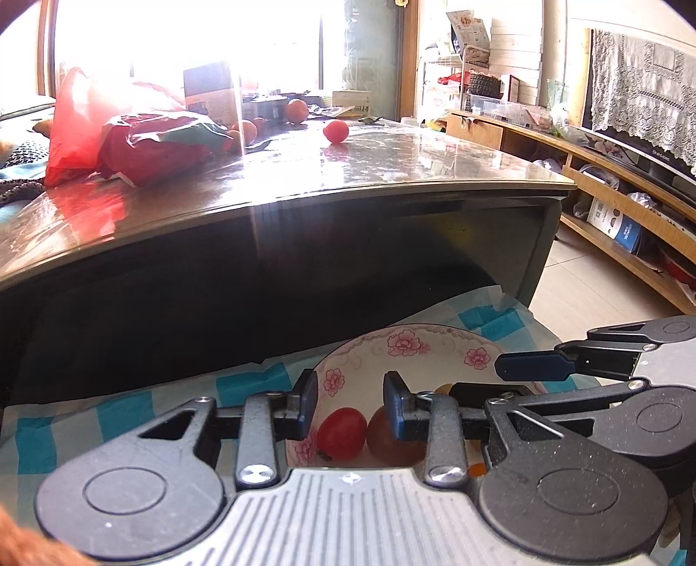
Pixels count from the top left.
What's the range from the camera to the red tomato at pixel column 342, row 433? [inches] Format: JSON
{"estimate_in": 7.3}

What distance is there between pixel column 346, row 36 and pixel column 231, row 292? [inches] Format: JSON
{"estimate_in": 104.9}

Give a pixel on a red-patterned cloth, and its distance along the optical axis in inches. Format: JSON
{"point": null, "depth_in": null}

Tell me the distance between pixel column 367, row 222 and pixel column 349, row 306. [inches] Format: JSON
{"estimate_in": 2.9}

